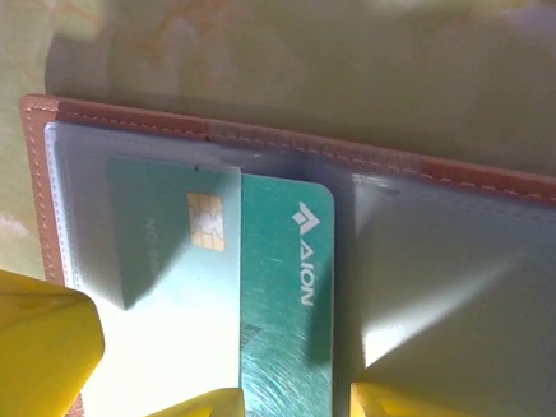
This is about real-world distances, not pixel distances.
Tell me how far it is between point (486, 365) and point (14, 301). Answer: 0.093 m
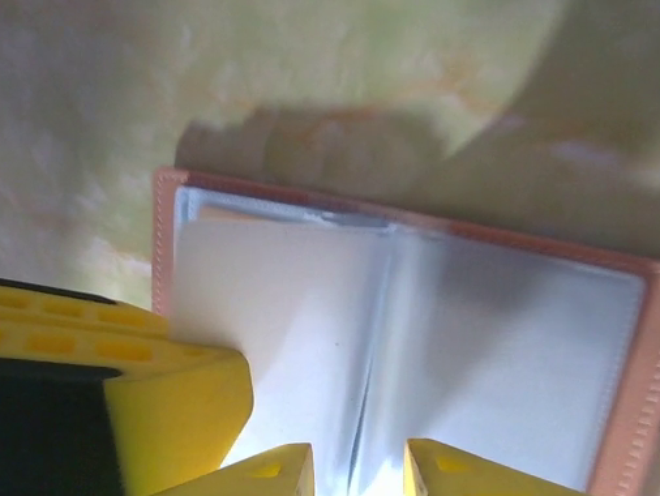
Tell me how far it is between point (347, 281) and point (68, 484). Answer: 0.069 m
